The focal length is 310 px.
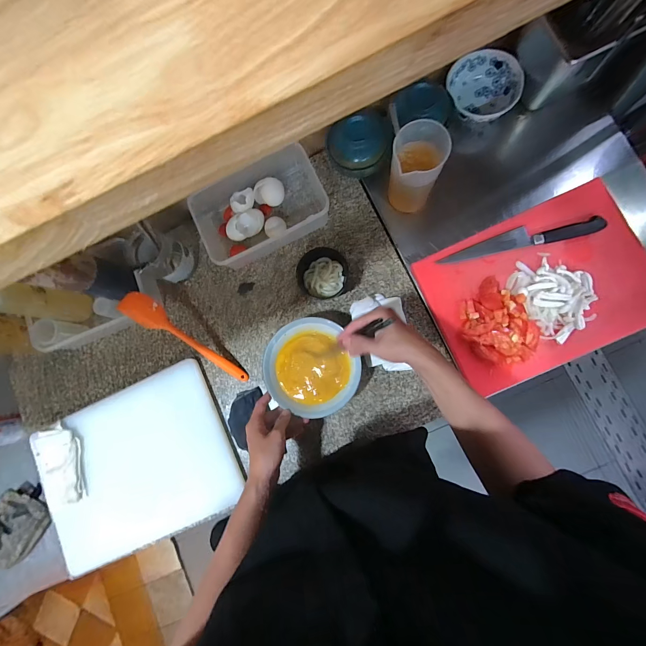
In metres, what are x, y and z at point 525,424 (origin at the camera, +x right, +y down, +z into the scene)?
(0.962, 0.480, 1.473)

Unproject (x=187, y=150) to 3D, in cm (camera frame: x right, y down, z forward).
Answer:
(-4.1, -5.2, 9.3)

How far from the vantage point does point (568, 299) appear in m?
0.536

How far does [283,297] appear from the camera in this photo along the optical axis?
0.657 metres

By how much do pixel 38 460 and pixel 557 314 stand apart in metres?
1.064

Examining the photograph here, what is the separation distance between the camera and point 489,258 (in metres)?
0.580

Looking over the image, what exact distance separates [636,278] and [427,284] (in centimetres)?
35.8

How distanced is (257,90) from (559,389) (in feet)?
5.851

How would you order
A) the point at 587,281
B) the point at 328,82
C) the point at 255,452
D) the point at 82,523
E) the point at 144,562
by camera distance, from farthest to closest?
the point at 144,562 > the point at 82,523 > the point at 587,281 > the point at 255,452 > the point at 328,82

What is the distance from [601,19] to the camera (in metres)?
0.514

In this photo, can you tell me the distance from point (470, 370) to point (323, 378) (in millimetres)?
274

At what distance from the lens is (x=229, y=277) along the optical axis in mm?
677

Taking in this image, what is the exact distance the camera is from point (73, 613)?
5.398 ft

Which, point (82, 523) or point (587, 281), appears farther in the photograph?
point (82, 523)

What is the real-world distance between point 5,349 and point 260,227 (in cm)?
58.4

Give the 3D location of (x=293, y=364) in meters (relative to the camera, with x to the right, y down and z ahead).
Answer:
(-0.056, 0.080, 0.589)

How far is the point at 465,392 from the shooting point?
1.359ft

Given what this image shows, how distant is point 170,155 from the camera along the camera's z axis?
3.68 inches

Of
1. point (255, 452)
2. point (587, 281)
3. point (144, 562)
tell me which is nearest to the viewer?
point (255, 452)

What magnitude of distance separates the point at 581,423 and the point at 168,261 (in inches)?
70.59

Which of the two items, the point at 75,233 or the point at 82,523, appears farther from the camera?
the point at 82,523

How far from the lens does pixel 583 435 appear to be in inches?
55.92

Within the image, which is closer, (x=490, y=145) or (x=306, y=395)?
(x=306, y=395)
